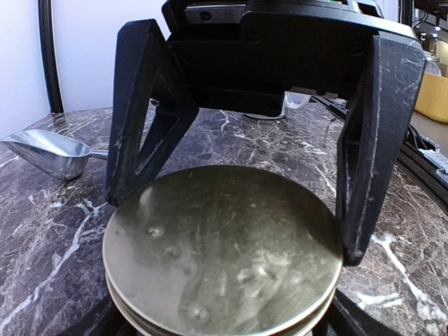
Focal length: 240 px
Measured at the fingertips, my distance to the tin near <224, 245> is 38mm.
